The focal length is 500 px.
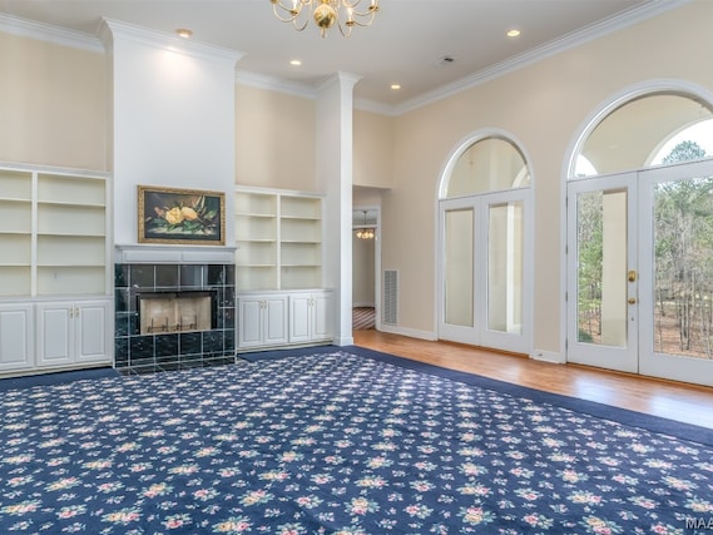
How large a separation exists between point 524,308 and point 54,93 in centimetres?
675

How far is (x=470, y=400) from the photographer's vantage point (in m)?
4.66

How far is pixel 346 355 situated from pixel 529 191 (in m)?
3.43

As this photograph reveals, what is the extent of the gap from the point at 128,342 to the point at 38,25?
13.2 feet

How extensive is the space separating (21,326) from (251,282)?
10.1 feet

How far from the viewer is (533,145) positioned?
22.5 ft

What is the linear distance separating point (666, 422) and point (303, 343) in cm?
504

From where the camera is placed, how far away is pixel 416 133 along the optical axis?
8.87m

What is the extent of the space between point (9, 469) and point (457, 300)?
6.39 metres

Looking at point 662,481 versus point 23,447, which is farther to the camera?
point 23,447

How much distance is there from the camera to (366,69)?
7.49 metres

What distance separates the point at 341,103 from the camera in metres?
7.79

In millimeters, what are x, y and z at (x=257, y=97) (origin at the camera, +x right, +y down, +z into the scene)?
(-1558, -2687, 7921)

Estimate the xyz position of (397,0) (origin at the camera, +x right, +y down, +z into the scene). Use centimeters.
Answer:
(45, -292, 548)

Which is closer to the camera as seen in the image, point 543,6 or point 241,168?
point 543,6

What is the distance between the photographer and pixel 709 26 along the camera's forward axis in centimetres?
504

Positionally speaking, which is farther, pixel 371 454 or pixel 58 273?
pixel 58 273

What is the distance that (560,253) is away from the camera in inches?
256

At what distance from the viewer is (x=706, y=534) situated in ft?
7.62

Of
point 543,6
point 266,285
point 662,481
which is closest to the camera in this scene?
point 662,481

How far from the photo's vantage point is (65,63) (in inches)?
252

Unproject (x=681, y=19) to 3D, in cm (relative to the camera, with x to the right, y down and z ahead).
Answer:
(345, -263, 527)

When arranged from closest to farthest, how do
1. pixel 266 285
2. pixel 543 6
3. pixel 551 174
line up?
pixel 543 6, pixel 551 174, pixel 266 285
